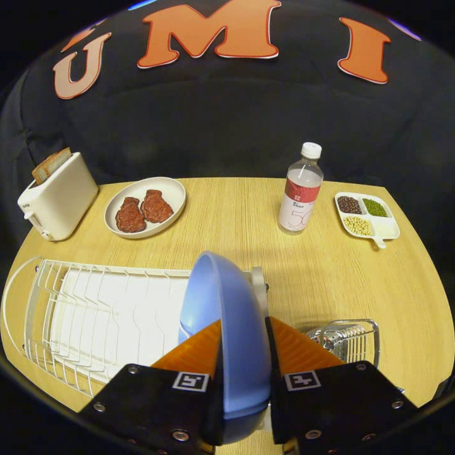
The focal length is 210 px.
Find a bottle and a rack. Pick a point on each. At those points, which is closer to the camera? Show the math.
Bottle: pixel (300, 189), depth ≈ 28.8 cm
Rack: pixel (88, 316), depth ≈ 24.8 cm
Comparison: 24.8 < 28.8
Closer: rack
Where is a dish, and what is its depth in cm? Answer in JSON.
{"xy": [167, 189], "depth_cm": 44.8}
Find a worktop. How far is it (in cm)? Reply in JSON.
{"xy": [227, 214], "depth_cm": 41.0}
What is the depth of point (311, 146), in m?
0.252
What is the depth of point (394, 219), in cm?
38.4
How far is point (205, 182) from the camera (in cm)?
48.4
